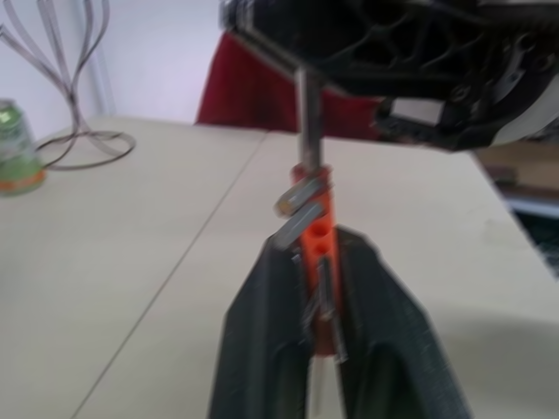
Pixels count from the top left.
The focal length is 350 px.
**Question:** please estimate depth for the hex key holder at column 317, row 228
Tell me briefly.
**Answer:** 8.5 centimeters.

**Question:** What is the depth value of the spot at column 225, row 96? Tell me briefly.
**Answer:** 83.2 centimeters or so.

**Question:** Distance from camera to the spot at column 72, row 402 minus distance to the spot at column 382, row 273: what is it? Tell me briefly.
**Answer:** by 15.7 centimeters

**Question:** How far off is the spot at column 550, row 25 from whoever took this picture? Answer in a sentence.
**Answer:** I'd estimate 8.9 centimeters.

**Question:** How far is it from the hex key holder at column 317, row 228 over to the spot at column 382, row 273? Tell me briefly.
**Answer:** 2.0 centimeters

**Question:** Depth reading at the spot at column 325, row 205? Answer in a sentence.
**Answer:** The camera is 8.6 centimeters from the spot at column 325, row 205.

